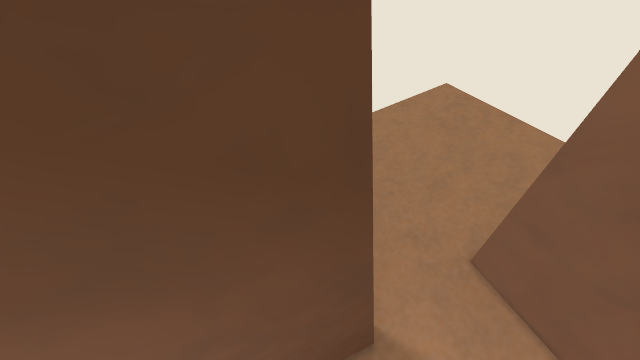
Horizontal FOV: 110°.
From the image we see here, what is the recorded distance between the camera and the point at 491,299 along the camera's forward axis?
1430 millimetres

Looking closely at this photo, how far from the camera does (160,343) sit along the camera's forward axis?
32.9 cm

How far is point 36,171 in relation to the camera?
13.0 cm

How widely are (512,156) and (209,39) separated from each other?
2.730m

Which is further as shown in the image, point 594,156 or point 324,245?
point 594,156

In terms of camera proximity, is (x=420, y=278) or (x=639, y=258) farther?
(x=420, y=278)

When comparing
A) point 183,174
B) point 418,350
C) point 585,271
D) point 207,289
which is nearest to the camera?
point 183,174

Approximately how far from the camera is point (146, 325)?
0.928ft

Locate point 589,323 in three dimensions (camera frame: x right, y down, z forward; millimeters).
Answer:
(1154, 615, 972)

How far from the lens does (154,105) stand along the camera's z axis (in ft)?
0.426

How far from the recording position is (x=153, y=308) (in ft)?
0.866

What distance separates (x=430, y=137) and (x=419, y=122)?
29.2cm

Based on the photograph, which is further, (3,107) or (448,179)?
(448,179)

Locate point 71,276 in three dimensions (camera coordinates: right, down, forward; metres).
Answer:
(-0.207, 0.080, 0.189)

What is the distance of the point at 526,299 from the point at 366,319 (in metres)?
1.086

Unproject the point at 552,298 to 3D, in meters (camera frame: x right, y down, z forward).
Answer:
(1.119, 0.570, 1.092)

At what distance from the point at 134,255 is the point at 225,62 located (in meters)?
0.186

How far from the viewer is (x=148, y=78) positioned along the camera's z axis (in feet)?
0.396

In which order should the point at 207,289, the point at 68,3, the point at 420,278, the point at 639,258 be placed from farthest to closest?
1. the point at 420,278
2. the point at 639,258
3. the point at 207,289
4. the point at 68,3

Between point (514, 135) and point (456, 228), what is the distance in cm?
131.9

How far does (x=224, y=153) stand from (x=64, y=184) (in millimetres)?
94

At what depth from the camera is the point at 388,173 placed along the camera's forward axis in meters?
2.248

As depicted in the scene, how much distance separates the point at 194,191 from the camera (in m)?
0.178
